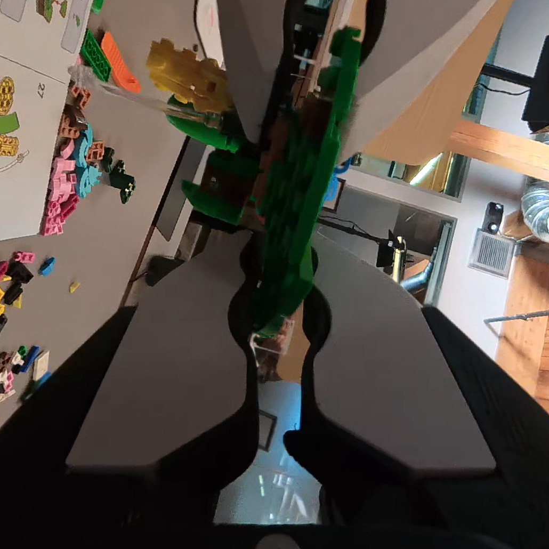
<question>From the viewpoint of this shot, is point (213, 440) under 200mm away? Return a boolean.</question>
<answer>True</answer>
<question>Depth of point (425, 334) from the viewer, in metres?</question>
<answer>0.087m.</answer>
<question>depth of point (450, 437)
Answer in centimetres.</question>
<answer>6.8cm.</answer>
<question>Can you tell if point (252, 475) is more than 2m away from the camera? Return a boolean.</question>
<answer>True</answer>
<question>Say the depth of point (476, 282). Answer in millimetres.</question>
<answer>4126mm.</answer>
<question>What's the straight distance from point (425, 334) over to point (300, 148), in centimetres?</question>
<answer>5.0cm.</answer>
